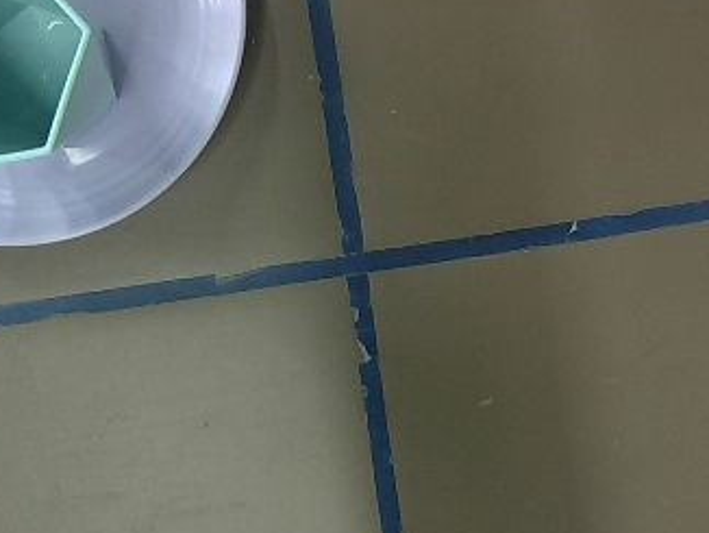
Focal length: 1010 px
Question: Is the surface at (516, 262) in excess of 94 cm from the lens? Reply YES or NO.
Answer: NO

Question: How far from the camera would you say the surface at (140, 377) is? A rough figure will do.
Answer: 47 cm

Question: How far are the surface at (262, 236) and the surface at (516, 262) from each other? A rough figure will do.
Answer: 12 cm

Question: Range to the surface at (83, 255)? A rough figure will do.
Answer: 46 cm

Question: What distance separates the surface at (675, 29) from the surface at (538, 499)? A rough figure will do.
Answer: 23 cm

Question: I'd like the distance from the camera to the surface at (538, 499). A rough figure will do.
Answer: 48 cm

Question: So how far away from us is the surface at (470, 518) in this picture? A rough figure will do.
Answer: 48 cm

